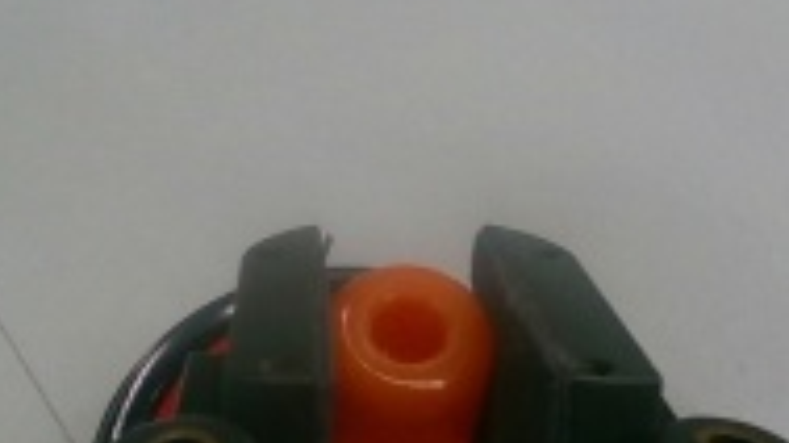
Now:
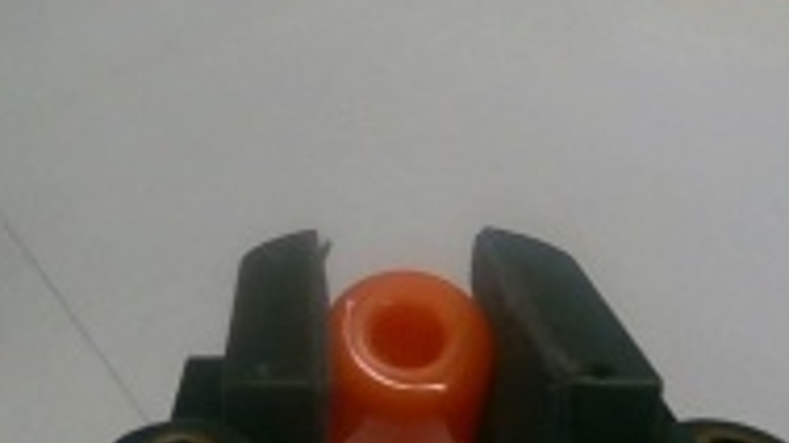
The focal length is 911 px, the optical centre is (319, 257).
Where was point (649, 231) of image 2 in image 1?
[677, 48]
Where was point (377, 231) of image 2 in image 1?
[315, 32]
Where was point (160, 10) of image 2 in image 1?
out of view
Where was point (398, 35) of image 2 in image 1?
out of view
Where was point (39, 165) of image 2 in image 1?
out of view
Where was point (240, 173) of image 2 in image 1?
out of view
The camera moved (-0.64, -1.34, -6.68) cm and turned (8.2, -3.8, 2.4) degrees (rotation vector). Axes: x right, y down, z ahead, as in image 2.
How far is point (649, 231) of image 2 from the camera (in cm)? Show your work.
Same point in image 1: (677, 48)
Lens distortion: small
Corrected for the turn = (677, 48) rotated by (-8.2, 3.8, -2.4) degrees = (733, 162)
Shift in x = 733 − 649 = 84 px
Pixels from centre = 733 − 319 = 414 px
Depth = (focal length × move right − pixels from centre × move ahead) / shift = (911 × (-0.64) − 414 × (-6.68)) / 84 = (-583.04 − (-2765.52)) / 84 = 2182.48 / 84 = 26.0 cm
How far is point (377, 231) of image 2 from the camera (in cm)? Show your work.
Same point in image 1: (315, 32)
Lens distortion: small
Corrected for the turn = (315, 32) rotated by (-8.2, 3.8, -2.4) degrees = (368, 165)
Shift in y = 165 − 231 = -66 px
Pixels from centre = 165 − 257 = -92 px
Depth = (focal length × move down − pixels from centre × move ahead) / shift = (911 × (-1.34) − (-92) × (-6.68)) / (-66) = (-1220.74 − 614.56) / (-66) = -1835.3 / (-66) = 27.8 cm
